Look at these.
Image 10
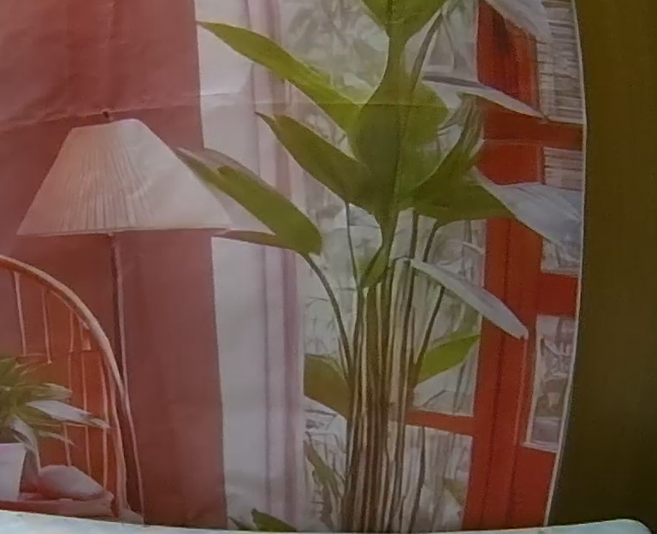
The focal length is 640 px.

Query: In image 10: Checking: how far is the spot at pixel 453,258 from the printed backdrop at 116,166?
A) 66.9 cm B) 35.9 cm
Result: B)
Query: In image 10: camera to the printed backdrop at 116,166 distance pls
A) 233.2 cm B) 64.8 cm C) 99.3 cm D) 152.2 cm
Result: B)
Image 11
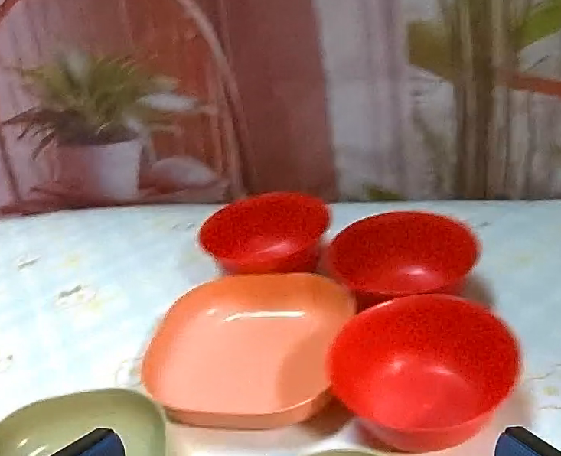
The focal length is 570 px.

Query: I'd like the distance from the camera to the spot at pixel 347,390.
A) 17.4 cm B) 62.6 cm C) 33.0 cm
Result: C)
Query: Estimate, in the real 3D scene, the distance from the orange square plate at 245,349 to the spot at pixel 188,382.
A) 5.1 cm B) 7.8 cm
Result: A)
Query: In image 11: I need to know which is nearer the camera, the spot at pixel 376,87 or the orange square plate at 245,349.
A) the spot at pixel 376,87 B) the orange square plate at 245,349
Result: B)
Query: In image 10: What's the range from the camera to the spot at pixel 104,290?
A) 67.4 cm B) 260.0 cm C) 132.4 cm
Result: A)
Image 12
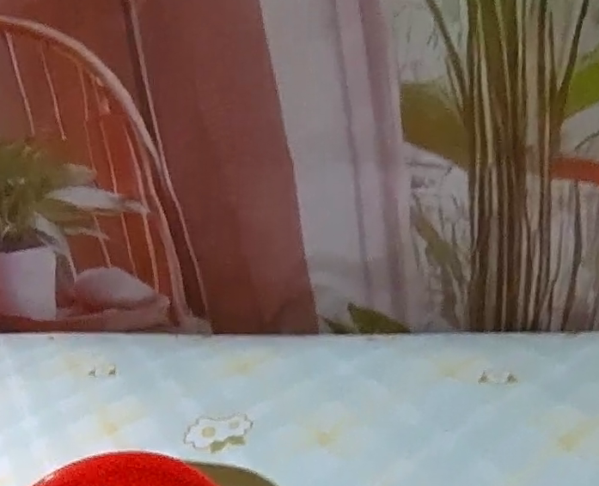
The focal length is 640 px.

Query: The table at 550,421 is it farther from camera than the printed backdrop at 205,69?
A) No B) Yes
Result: A)
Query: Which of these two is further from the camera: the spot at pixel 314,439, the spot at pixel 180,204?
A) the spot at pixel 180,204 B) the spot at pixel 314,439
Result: A)
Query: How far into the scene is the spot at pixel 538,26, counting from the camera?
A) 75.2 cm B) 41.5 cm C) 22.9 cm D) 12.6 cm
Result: B)
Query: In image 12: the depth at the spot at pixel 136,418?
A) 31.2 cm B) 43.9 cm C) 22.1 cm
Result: B)
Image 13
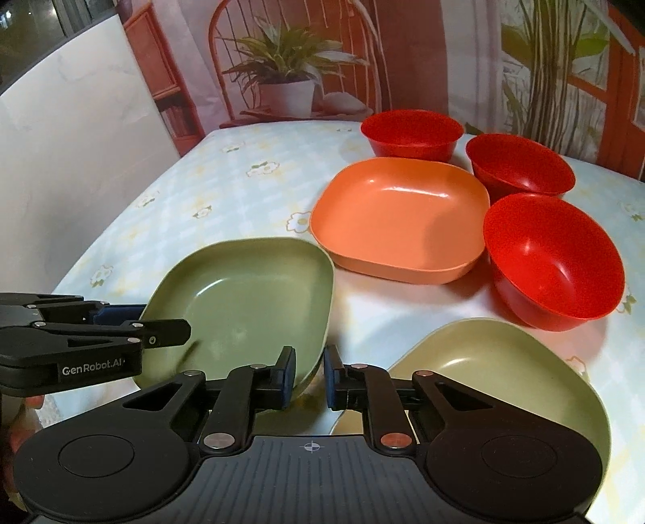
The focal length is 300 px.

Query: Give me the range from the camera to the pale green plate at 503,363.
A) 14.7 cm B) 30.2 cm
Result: A)
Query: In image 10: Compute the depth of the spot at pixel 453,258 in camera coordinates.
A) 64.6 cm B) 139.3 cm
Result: A)
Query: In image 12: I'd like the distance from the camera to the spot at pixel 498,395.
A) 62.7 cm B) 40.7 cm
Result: B)
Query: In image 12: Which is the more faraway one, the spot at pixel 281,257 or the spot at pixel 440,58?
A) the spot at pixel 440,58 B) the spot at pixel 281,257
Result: B)
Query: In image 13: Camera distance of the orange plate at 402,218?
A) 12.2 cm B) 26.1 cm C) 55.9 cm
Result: B)
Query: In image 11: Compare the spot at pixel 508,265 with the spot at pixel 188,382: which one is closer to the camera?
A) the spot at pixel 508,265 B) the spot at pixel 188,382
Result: B)
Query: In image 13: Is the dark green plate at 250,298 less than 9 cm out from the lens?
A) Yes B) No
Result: B)
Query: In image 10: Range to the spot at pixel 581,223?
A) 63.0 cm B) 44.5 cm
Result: A)
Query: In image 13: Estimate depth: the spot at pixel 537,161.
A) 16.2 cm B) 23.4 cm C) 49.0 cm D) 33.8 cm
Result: B)
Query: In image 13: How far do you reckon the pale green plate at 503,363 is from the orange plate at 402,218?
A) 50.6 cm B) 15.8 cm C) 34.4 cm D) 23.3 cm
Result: B)
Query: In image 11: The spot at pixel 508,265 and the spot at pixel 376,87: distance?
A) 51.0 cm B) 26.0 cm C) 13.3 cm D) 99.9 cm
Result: B)
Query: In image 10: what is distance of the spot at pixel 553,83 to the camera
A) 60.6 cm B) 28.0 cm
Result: A)
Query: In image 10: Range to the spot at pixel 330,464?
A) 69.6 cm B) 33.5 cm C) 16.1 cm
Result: A)
